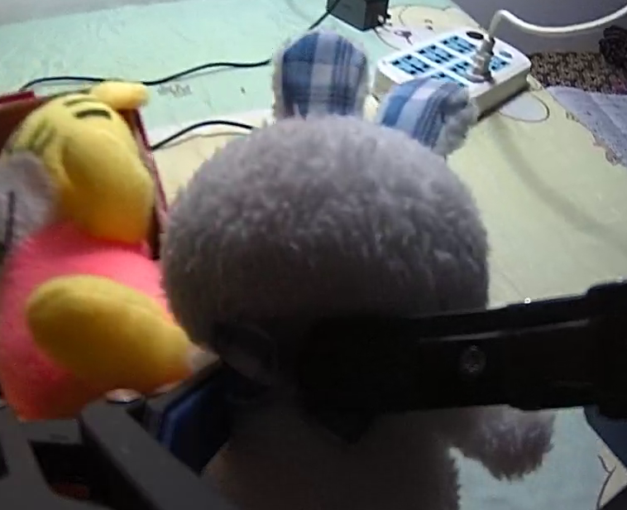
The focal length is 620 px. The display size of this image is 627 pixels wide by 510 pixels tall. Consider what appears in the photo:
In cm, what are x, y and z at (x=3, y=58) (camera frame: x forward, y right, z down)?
(54.8, -32.3, -18.9)

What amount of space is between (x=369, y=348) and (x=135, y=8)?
64.7 centimetres

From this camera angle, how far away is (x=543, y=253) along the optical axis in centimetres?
43.0

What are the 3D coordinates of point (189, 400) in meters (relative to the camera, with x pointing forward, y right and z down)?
(0.115, -0.024, 0.028)

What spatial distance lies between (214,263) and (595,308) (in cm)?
7.1

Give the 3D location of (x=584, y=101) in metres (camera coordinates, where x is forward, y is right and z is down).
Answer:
(0.810, 0.388, -0.222)

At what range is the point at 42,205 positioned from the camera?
228 mm

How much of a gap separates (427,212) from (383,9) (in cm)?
59.3

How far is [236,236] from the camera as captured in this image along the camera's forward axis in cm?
11.7

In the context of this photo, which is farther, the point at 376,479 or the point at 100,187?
the point at 100,187

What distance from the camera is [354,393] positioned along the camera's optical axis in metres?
0.107

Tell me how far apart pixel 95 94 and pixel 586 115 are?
2.350 feet

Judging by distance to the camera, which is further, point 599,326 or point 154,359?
point 154,359

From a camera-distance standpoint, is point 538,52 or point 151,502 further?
point 538,52

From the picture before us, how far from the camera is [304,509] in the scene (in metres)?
0.122

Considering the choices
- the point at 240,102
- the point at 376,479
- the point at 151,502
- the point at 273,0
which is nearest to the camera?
the point at 151,502

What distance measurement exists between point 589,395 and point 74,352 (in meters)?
0.142

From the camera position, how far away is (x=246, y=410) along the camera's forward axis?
5.05 inches

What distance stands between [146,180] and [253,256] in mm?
126

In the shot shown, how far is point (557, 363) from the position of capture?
8.5 cm

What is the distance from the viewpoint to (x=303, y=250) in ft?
0.368

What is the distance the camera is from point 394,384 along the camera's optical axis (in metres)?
0.101

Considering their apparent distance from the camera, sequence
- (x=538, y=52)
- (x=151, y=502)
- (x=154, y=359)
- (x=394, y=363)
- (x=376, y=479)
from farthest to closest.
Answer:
(x=538, y=52)
(x=154, y=359)
(x=376, y=479)
(x=394, y=363)
(x=151, y=502)
